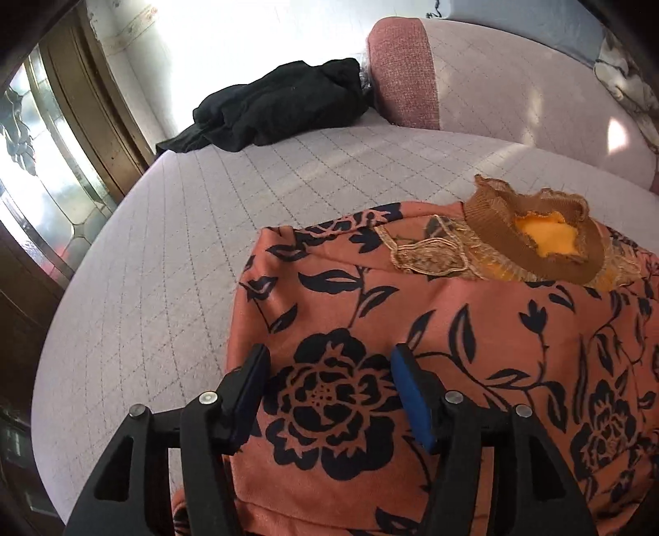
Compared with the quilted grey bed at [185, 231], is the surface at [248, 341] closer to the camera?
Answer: yep
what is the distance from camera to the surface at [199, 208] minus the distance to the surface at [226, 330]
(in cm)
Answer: ~11.1 cm
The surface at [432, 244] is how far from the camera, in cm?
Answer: ~15.4 cm
